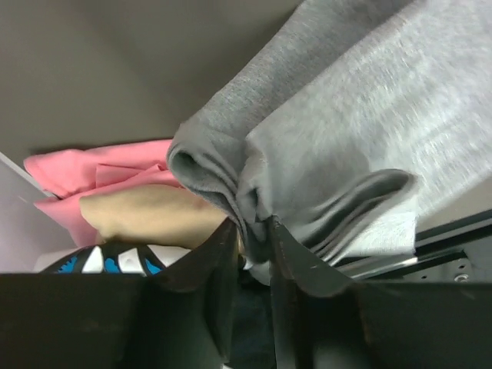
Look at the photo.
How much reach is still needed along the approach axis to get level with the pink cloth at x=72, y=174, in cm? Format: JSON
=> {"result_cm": 9.4}
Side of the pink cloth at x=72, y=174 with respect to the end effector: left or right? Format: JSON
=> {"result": "left"}
